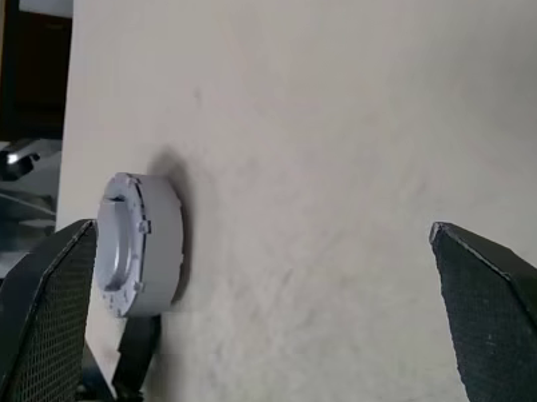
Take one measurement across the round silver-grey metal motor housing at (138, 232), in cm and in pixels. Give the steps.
Physical span ≈ 8.4 cm
Edge pixels: (138, 175), (138, 315)
Span in pixels = 315 - 175 = 140 px
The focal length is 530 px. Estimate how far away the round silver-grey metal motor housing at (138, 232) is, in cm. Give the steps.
Distance = focal length × physical span / span in pixels = 530 × 8.4 / 140 = 31.8 cm
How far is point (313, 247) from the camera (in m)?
0.201
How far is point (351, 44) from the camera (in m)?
0.186
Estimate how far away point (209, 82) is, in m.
0.292
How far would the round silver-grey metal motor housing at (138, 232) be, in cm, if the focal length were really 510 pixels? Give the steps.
Distance = focal length × physical span / span in pixels = 510 × 8.4 / 140 = 30.6 cm
